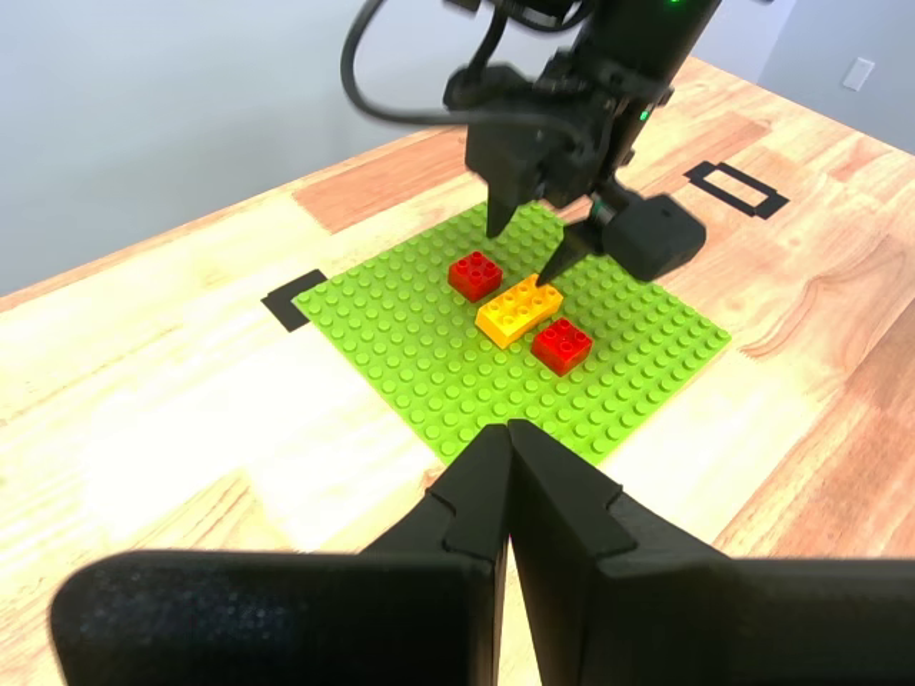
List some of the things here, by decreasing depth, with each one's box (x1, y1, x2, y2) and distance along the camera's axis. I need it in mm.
1. red toy brick: [449, 252, 503, 302], 450 mm
2. green building baseplate: [295, 204, 731, 463], 439 mm
3. yellow toy brick: [476, 274, 563, 349], 420 mm
4. red toy brick: [532, 317, 592, 376], 408 mm

